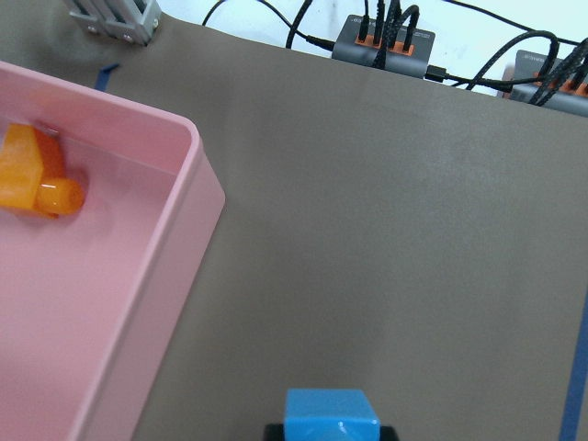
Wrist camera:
I'm trying to tell which is farther from the camera, the spot at (436, 226) or the spot at (46, 15).
The spot at (46, 15)
Work out how far the spot at (302, 295) is from the camera's viewpoint. Round it.
30cm
Compute the norm of the vector from the spot at (225, 284) to the spot at (247, 394). Round it.
8cm
From where this photo was taken, how far away is the spot at (511, 408)? Round it.
27cm
Identify the one closer to the camera: the spot at (225, 284) or the spot at (539, 61).
The spot at (225, 284)
Looking at this photo, what's the depth of the spot at (247, 394)? Round it.
29cm
